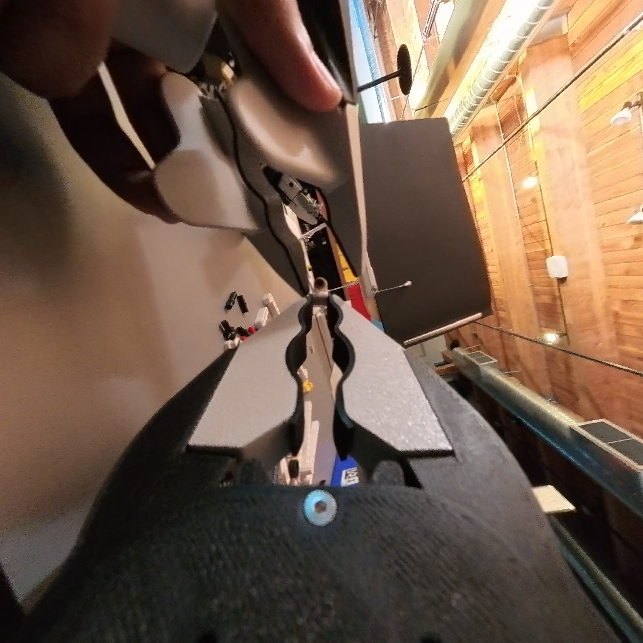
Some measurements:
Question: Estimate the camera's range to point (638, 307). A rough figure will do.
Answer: 2.7 meters

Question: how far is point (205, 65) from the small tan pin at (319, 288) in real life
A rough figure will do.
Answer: 0.1 meters

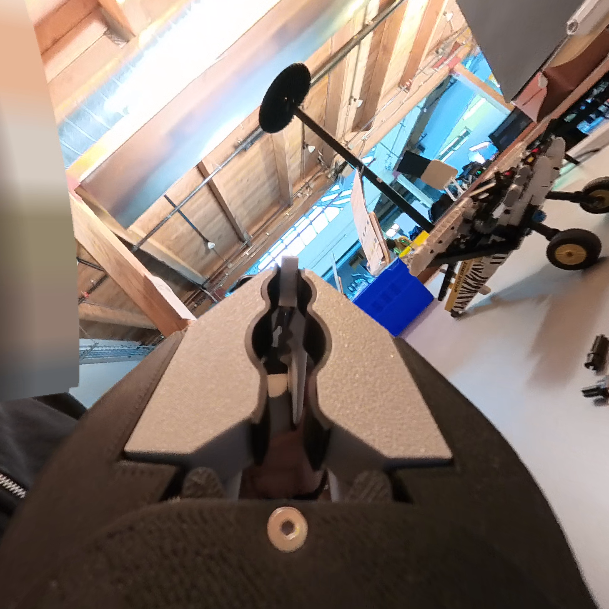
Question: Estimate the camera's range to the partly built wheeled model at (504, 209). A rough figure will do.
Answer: 0.3 meters

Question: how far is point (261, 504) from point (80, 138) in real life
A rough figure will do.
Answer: 2.6 meters

